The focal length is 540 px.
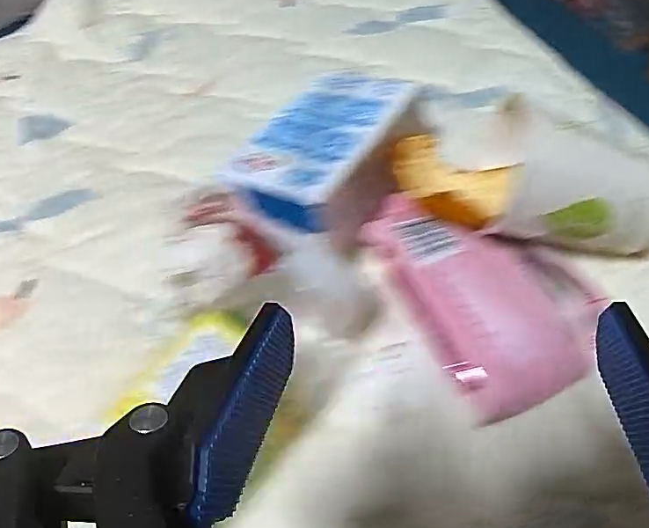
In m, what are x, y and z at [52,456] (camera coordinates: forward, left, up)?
(0.081, 0.048, -0.034)

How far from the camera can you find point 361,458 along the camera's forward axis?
21.1cm

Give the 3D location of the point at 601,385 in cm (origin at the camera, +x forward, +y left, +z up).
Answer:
(21.3, -11.8, -5.7)

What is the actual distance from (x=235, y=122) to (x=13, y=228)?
163 millimetres

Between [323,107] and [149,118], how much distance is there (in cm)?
14.9

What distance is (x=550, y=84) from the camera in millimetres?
337

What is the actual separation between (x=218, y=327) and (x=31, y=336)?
0.138 metres

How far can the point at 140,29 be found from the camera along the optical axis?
1.409 feet

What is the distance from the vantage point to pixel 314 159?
9.60 inches

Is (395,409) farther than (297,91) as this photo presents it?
No

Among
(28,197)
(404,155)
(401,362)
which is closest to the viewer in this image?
(401,362)

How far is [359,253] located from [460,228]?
0.171ft

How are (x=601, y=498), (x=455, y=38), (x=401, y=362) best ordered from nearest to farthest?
(x=601, y=498), (x=401, y=362), (x=455, y=38)

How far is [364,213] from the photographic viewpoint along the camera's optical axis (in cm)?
25.7

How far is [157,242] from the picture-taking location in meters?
0.287

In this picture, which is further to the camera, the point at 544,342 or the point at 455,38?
the point at 455,38

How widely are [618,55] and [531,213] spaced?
2.817 feet

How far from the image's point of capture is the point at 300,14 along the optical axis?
420 millimetres

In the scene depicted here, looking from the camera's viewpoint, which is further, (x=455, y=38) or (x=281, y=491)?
(x=455, y=38)

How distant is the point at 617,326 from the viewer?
98 mm

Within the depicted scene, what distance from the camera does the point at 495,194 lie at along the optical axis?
0.766 ft

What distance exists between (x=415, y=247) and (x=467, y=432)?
87 mm

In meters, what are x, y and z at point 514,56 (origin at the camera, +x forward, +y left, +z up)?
(0.362, -0.138, 0.153)
